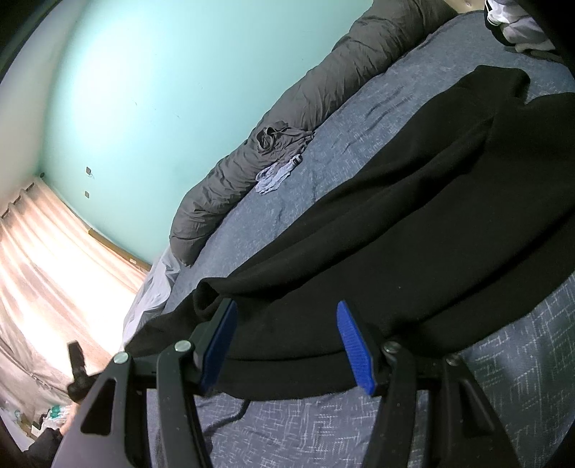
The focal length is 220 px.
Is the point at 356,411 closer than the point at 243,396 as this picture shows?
Yes

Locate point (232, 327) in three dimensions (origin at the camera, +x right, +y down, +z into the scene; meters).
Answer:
(-0.027, 0.041, 0.103)

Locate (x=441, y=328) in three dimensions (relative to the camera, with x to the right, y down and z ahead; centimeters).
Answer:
(9.4, 5.1, 10.4)

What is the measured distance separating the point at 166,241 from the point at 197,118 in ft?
3.384

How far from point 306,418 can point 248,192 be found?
0.849 meters

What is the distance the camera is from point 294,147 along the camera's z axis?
0.692m

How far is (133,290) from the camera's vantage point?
64.65 inches

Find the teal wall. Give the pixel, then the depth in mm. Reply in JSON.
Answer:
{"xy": [162, 90], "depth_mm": 880}

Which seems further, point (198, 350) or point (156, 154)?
point (156, 154)

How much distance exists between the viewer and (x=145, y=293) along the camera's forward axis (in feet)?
4.252

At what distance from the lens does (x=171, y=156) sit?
1161 mm

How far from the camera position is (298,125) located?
2.298 ft

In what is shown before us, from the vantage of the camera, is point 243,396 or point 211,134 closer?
point 243,396

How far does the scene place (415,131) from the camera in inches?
7.40

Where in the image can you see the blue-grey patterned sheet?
[503,378]

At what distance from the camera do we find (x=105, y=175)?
48.50 inches

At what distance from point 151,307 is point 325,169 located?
1.145 metres

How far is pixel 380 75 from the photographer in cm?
51.9

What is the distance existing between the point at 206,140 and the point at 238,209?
0.575 m
